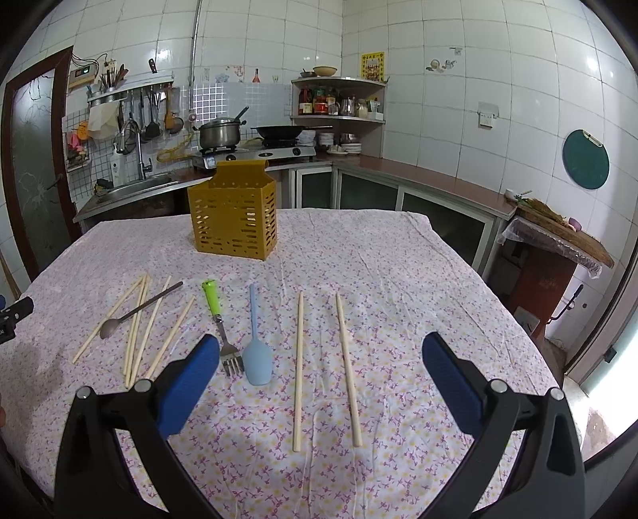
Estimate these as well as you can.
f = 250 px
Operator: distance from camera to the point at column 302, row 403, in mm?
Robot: 210 millimetres
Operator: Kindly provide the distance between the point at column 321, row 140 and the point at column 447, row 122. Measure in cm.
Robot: 103.2 centimetres
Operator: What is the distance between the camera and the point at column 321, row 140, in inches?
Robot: 74.0 inches
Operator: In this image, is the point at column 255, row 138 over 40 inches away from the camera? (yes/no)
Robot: Yes
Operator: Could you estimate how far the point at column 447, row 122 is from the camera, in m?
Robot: 1.297 metres
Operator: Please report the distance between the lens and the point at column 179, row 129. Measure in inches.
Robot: 49.1 inches
